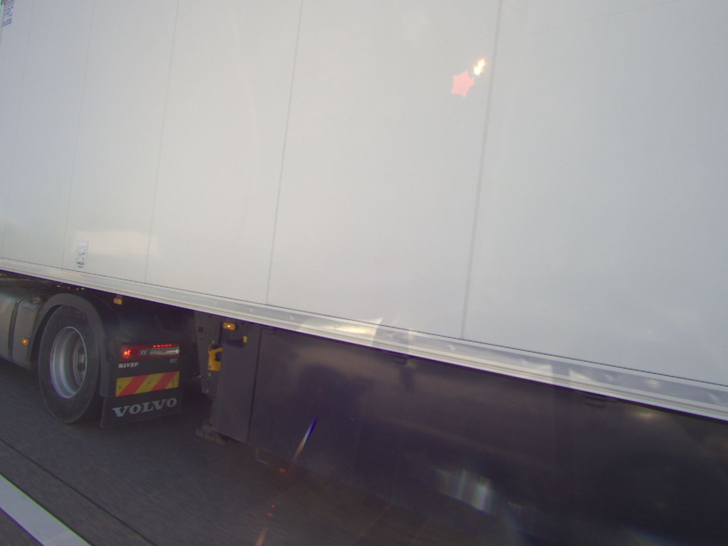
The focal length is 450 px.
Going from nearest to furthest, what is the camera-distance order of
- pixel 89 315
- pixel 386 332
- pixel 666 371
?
1. pixel 666 371
2. pixel 386 332
3. pixel 89 315

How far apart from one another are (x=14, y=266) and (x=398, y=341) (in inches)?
163

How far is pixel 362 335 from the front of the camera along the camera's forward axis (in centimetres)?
220

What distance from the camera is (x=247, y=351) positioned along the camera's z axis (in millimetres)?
3162

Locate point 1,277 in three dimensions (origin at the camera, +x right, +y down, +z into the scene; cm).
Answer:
(-356, 4, 444)

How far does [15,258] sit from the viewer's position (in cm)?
431

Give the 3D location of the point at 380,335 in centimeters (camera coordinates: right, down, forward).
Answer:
(8, 29, 214)

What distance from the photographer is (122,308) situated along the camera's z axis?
15.9 ft

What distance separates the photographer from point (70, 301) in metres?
4.66

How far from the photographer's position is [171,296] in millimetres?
3072

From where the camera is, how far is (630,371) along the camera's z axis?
169cm

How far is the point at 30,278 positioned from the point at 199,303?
2.35 metres

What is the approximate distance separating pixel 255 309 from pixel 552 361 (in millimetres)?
1657

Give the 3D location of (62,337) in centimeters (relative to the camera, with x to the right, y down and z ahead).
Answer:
(-267, 55, 399)

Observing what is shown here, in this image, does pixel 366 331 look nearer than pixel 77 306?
Yes

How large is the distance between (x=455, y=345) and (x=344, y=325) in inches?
24.1

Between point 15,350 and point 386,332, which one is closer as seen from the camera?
point 386,332

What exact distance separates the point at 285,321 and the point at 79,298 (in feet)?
11.4

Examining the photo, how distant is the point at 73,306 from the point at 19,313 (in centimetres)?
71

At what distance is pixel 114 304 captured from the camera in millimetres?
4914

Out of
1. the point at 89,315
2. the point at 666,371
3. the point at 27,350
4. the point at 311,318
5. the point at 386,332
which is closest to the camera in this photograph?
the point at 666,371

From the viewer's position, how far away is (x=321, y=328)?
237 cm

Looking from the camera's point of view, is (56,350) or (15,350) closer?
(56,350)
